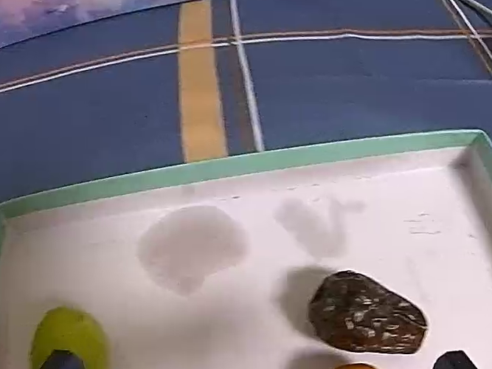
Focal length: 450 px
The distance between the lens and the dark wrinkled fruit at x=353, y=314 is 18.5 centimeters.
The dark wrinkled fruit at x=353, y=314 is roughly 3.2 centimeters across.
